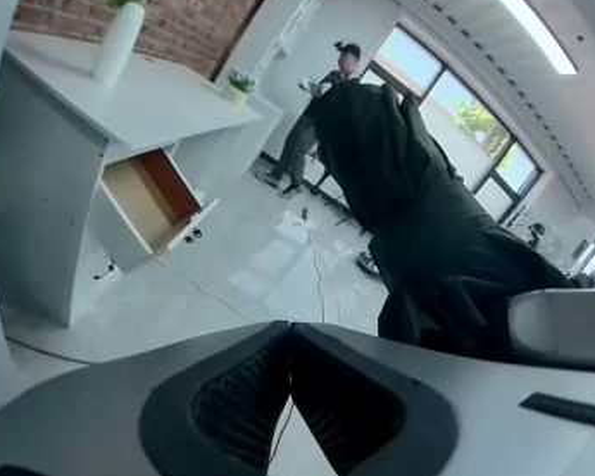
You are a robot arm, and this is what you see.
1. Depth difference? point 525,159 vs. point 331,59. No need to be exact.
0.7 metres.
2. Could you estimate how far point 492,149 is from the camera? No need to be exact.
3.4 metres.
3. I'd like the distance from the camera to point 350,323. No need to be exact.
1.7 metres.
